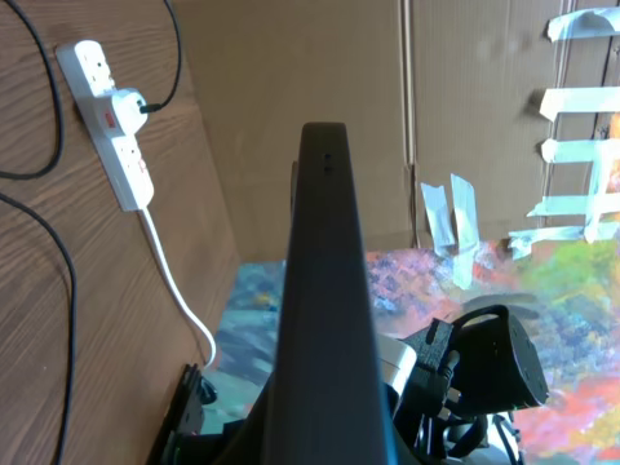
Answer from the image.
1. At what distance from the camera does pixel (x=587, y=327) appear? Tell me briefly.
The camera sees pixel (x=587, y=327) at a depth of 115.2 centimetres.
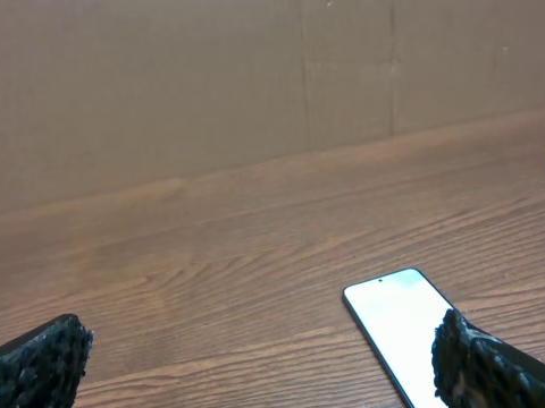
2. At what distance from the camera does pixel (x=539, y=118) appear? Tell me briefly.
The camera sees pixel (x=539, y=118) at a depth of 62.5 centimetres.
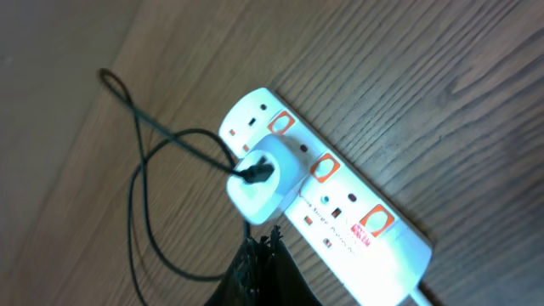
3. At what distance from the camera does pixel (x=504, y=283) appear? Tell me briefly.
The camera sees pixel (x=504, y=283) at a depth of 17.9 centimetres.
